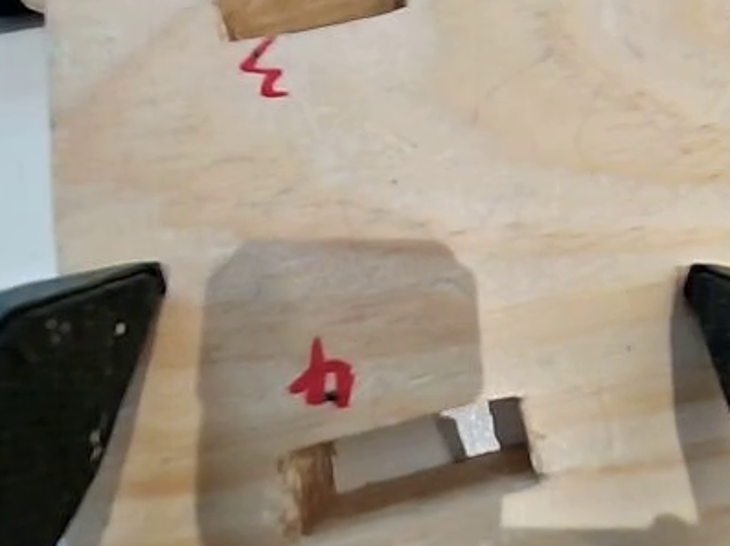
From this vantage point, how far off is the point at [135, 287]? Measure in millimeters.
92mm
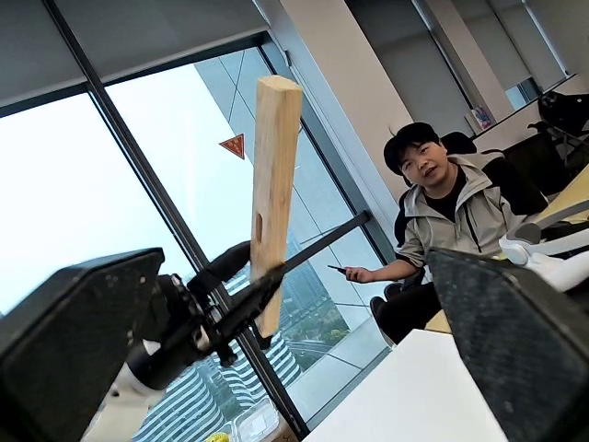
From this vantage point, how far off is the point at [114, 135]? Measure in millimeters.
1453mm
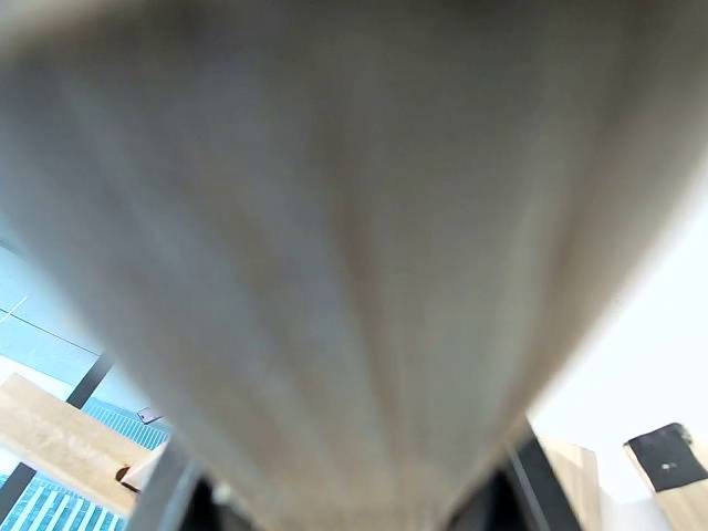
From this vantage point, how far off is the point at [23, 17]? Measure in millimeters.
90mm
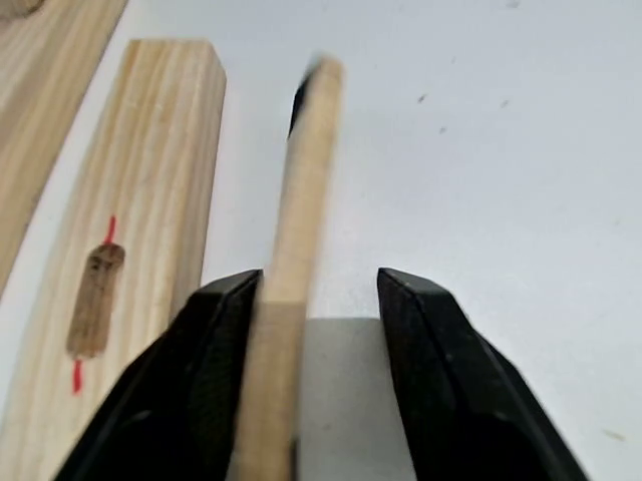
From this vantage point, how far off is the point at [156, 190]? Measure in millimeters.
102mm
